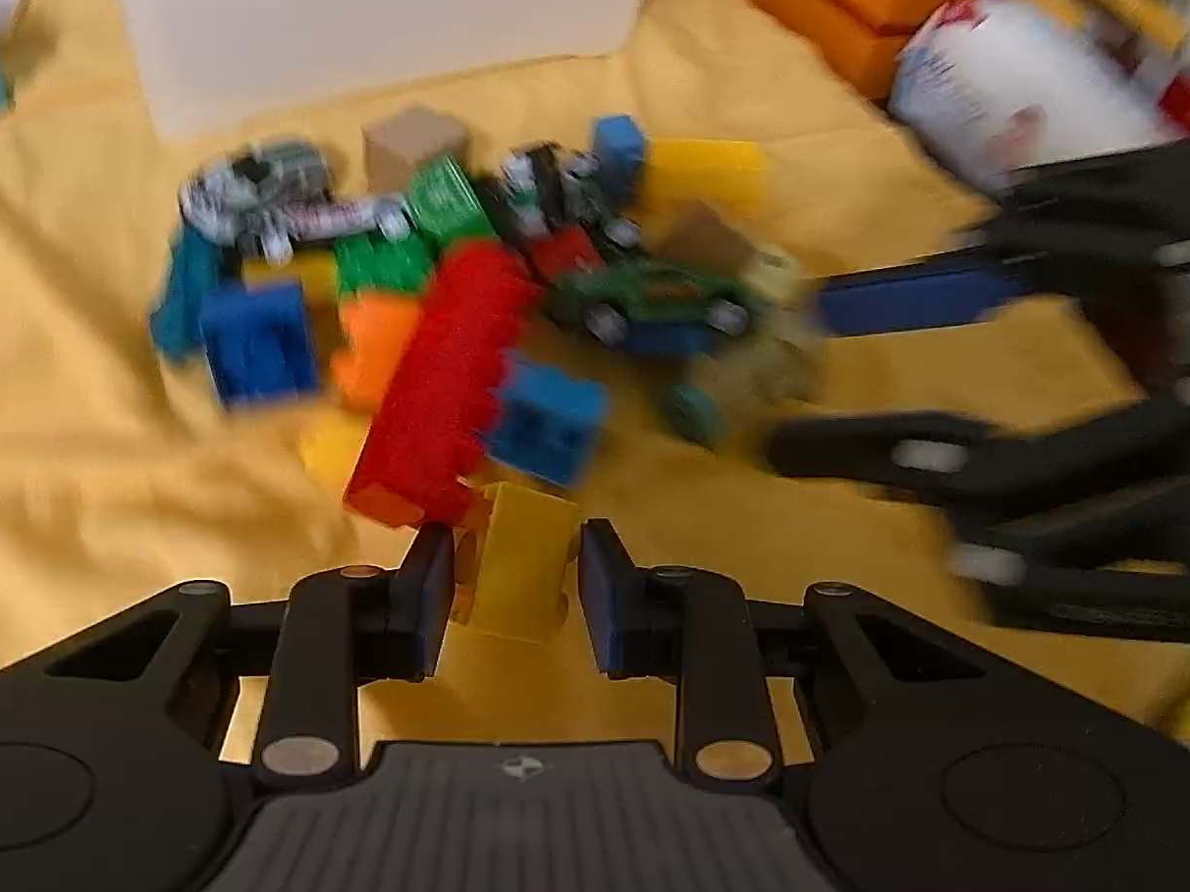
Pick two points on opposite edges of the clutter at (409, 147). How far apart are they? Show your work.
True span ≈ 3.9 cm
Endpoints: (365, 167), (462, 125)
Apparent span = √((462 - 365)² + (167 - 125)²) = 106 px
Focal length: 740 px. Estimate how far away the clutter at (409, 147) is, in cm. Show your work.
Depth = focal length × true span / apparent span = 740 × 3.9 / 106 = 27.2 cm
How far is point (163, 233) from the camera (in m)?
0.251
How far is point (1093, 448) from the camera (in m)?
0.097
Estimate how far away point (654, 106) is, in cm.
31.5
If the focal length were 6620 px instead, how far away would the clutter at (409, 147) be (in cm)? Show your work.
Depth = focal length × true span / apparent span = 6620 × 3.9 / 106 = 243.6 cm
